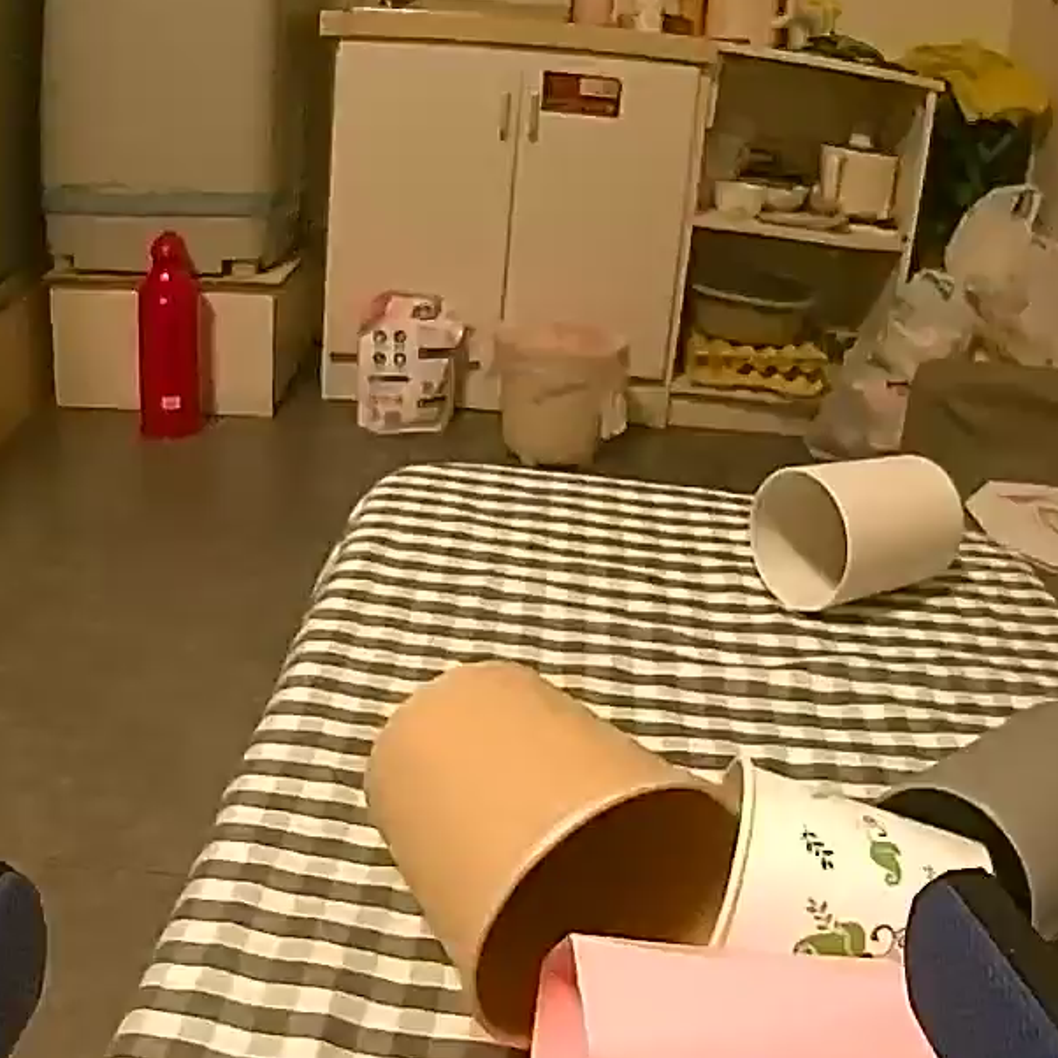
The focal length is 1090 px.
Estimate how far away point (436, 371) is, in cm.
205.3
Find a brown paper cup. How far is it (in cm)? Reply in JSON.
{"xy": [526, 823], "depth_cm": 25.6}
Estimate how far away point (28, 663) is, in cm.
130.7
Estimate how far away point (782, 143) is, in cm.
214.3
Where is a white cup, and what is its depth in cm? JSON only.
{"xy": [839, 529], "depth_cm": 53.3}
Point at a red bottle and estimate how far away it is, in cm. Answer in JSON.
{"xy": [174, 410], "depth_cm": 199.2}
